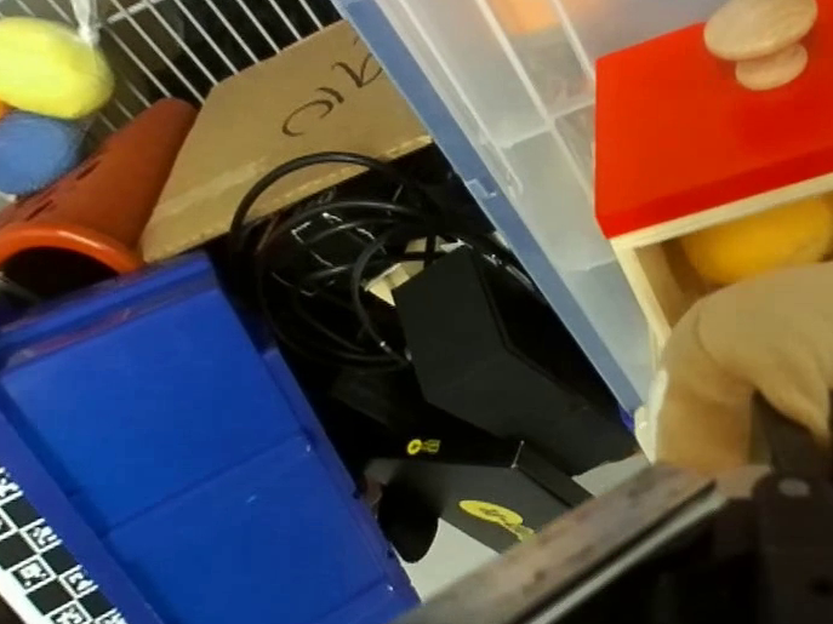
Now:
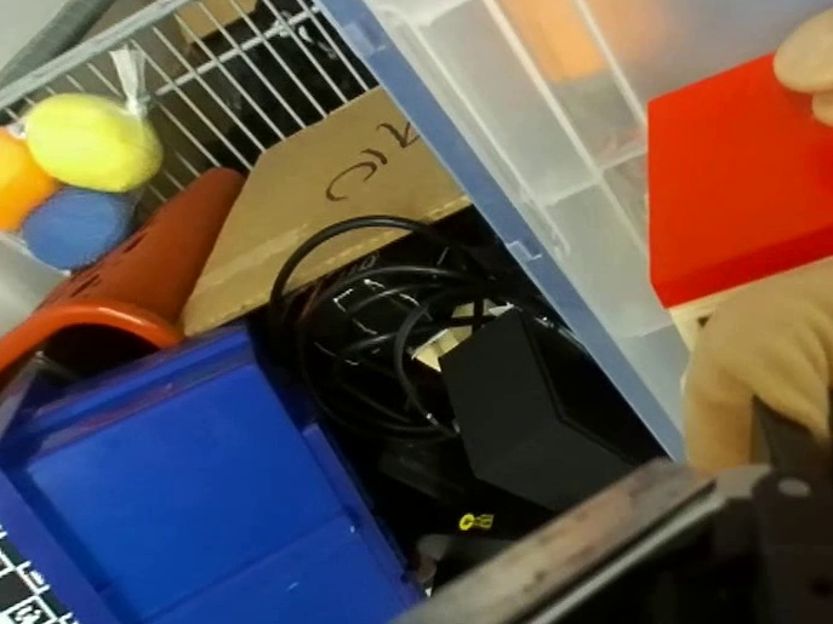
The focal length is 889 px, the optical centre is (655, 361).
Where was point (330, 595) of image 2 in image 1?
[286, 508]
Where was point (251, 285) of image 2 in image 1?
[210, 215]
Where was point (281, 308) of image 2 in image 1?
[239, 238]
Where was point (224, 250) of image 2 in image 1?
[180, 180]
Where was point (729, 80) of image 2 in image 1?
[666, 45]
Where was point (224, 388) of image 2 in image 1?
[187, 313]
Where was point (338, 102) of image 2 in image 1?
[292, 38]
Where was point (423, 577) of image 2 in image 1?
[371, 501]
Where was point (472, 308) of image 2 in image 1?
[424, 244]
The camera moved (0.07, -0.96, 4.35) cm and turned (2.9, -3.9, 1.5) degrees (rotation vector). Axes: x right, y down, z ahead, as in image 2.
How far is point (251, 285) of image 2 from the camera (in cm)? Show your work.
Match in image 1: (210, 215)
Lens distortion: small
Without the rotation = (210, 215) rotated by (-2.9, 3.9, -1.5) degrees = (283, 275)
Disparity in x = 283 - 251 = 32 px
Pixels from centre = 283 - 655 = -372 px
Depth = (focal length * move right - pixels from centre * move ahead) / disparity = (889 * 0.07 - (-372) * 4.35) / 32 = (62.23 - (-1618.2)) / 32 = 1680.43 / 32 = 52.5 cm
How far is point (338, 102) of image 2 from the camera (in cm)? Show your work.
Match in image 1: (292, 38)
Lens distortion: small
Without the rotation = (292, 38) rotated by (-2.9, 3.9, -1.5) degrees = (359, 104)
Disparity in x = 359 - 338 = 21 px
Pixels from centre = 359 - 655 = -296 px
Depth = (focal length * move right - pixels from centre * move ahead) / disparity = (889 * 0.07 - (-296) * 4.35) / 21 = (62.23 - (-1287.6)) / 21 = 1349.83 / 21 = 64.3 cm
